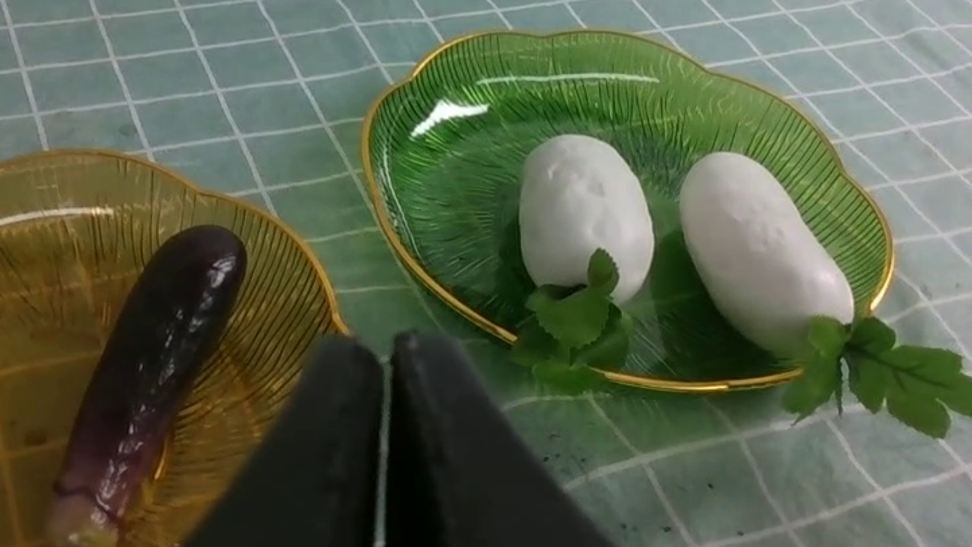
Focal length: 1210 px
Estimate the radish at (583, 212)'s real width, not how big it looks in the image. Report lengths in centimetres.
5.3 cm
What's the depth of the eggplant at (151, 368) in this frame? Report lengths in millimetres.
463 mm
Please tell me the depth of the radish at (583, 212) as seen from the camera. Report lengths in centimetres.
51.8 cm
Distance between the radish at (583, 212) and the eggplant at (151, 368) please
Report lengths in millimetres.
191 mm
